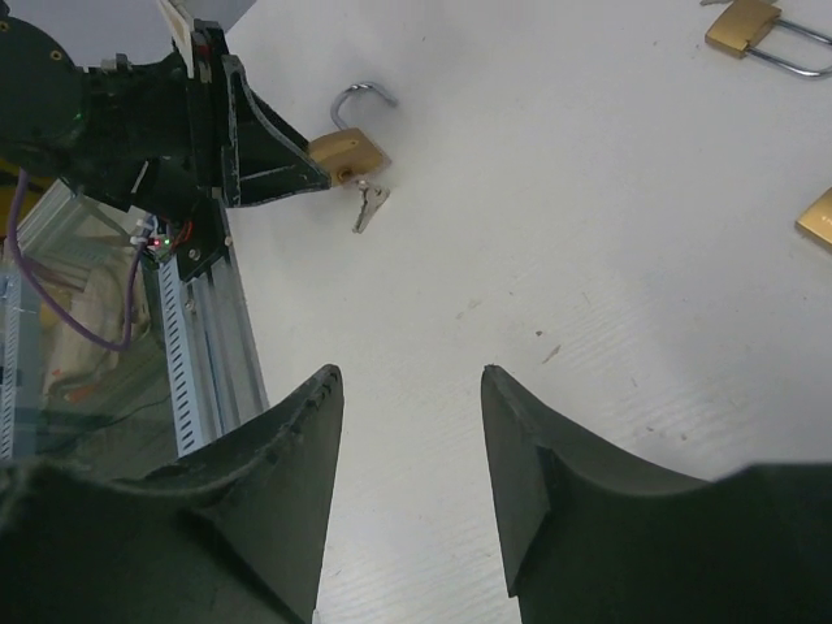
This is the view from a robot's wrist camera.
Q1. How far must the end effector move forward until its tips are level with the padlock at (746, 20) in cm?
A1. 24.2

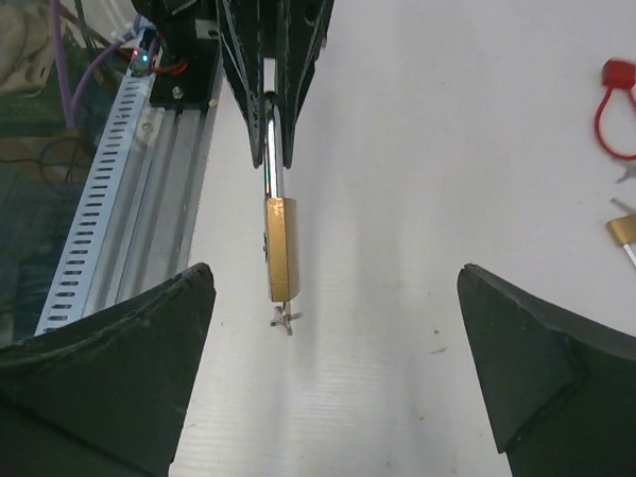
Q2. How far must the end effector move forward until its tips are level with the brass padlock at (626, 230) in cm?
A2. 16.9

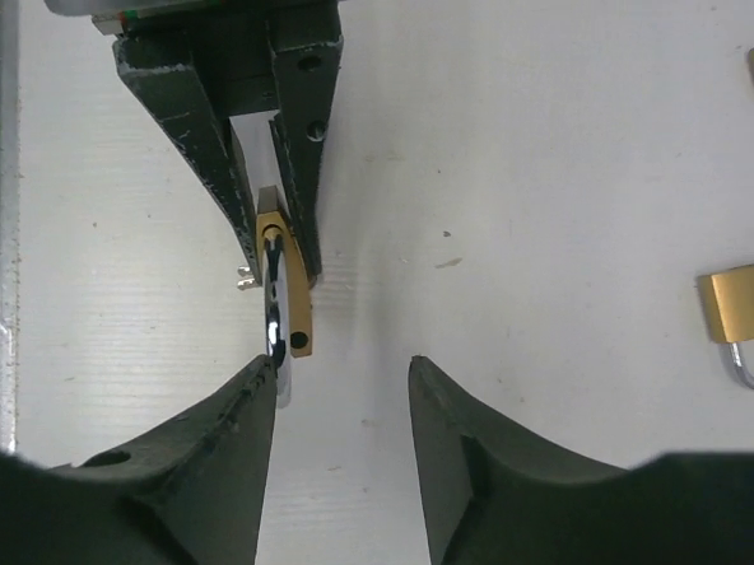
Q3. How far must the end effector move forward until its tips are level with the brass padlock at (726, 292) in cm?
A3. 9.8

